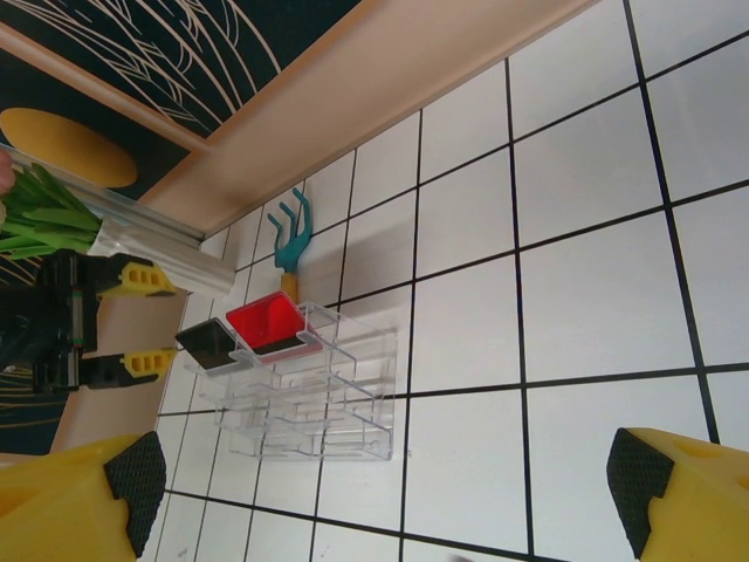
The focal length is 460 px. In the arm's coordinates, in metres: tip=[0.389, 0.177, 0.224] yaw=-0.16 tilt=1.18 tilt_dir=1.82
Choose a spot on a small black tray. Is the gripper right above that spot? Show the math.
Small black tray: at (208, 342)
Spot straight below the gripper: (686, 517)
Offset right in the image: about -0.315 m
Offset up in the image: about 0.160 m
Image right, in the arm's axes = (cos(yaw), sin(yaw)) = (cos(-0.16), sin(-0.16)) = (0.987, -0.159)
Image up, in the arm's axes = (-sin(yaw), cos(yaw)) = (0.159, 0.987)
Move = offset right * image right + offset up * image up = -0.315 * (0.987, -0.159) + 0.160 * (0.159, 0.987) = (-0.285, 0.208) m
Goal = tip + move = (0.389, 0.177) + (-0.285, 0.208) = (0.104, 0.385) m
Length of the move = sqrt((-0.285)^2 + 0.208^2) = 0.353 m
Lined up (within 0.02 m)? 0.353 >= 0.02, so no
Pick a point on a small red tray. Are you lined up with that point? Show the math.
Small red tray: at (272, 322)
Spot straight below the gripper: (686, 517)
Offset right in the image: about -0.219 m
Offset up in the image: about 0.148 m
Image right, in the arm's axes = (cos(yaw), sin(yaw)) = (cos(-0.16), sin(-0.16)) = (0.987, -0.159)
Image up, in the arm's axes = (-sin(yaw), cos(yaw)) = (0.159, 0.987)
Move = offset right * image right + offset up * image up = -0.219 * (0.987, -0.159) + 0.148 * (0.159, 0.987) = (-0.193, 0.181) m
Goal = tip + move = (0.389, 0.177) + (-0.193, 0.181) = (0.196, 0.358) m
Length of the move = sqrt((-0.193)^2 + 0.181^2) = 0.265 m
Lined up (within 0.02 m)? 0.265 >= 0.02, so no
